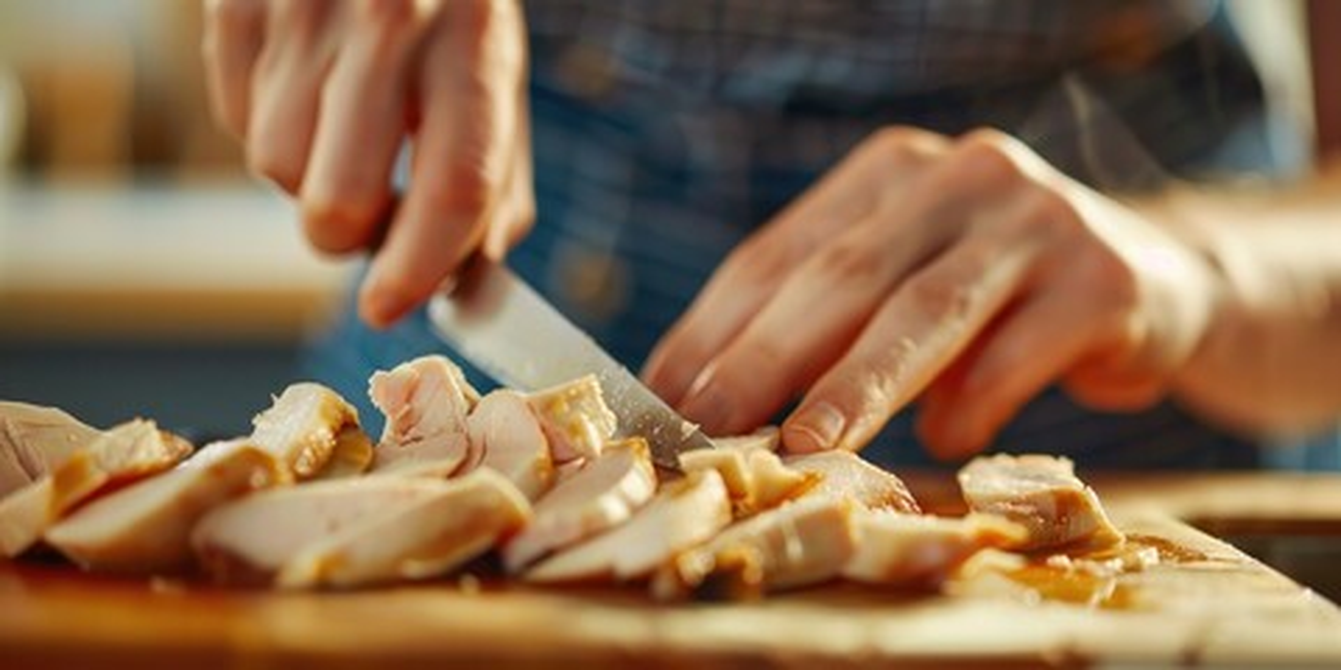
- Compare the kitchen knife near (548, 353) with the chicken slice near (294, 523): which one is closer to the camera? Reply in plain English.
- The chicken slice.
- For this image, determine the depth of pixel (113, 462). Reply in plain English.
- Roughly 28.5 inches.
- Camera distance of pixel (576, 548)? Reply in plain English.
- I'd estimate 28.1 inches.
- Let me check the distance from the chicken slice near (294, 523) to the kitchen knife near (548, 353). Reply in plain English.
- Approximately 6.5 inches.
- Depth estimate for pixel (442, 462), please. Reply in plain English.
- About 29.6 inches.
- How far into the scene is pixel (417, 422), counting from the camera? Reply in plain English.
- I'd say 30.8 inches.
